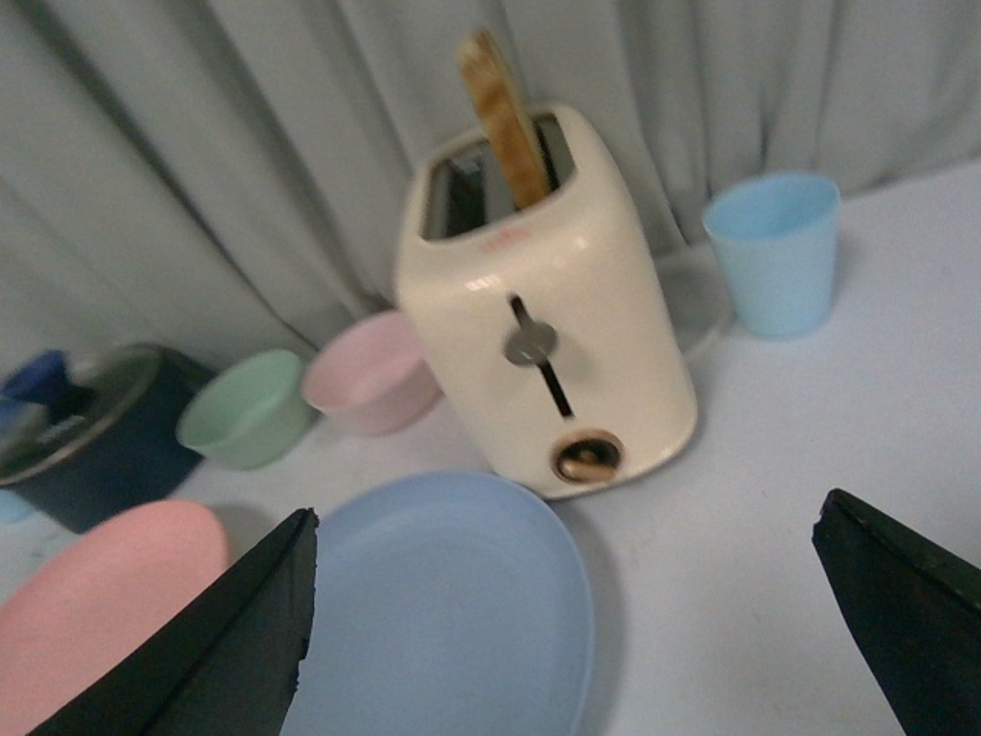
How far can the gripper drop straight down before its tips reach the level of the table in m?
Approximately 0.212 m.
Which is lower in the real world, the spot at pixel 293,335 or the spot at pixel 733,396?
The spot at pixel 733,396.
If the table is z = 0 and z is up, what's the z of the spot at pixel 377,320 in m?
Approximately 0.045 m.
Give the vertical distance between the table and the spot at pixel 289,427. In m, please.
Approximately 0.019 m.
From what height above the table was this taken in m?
Approximately 0.290 m.
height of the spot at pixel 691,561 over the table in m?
Approximately 0.000 m.
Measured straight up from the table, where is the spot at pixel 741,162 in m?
Approximately 0.071 m.
